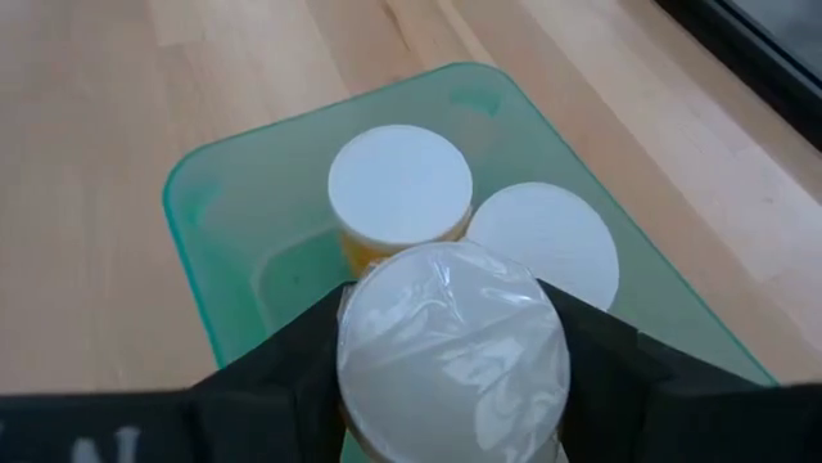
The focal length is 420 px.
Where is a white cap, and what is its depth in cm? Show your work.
Location: (401, 187)
Edges: (330, 202), (467, 168)
Size in pixels = sqrt((467 - 330)**2 + (202 - 168)**2) = 141 px
Real size ~ 4.2 cm
Distance from the camera = focal length * real size / size in pixels = 420 * 4.2 / 141 = 12.5 cm
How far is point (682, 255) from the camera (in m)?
0.197
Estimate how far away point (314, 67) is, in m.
0.243
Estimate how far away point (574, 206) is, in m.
0.120
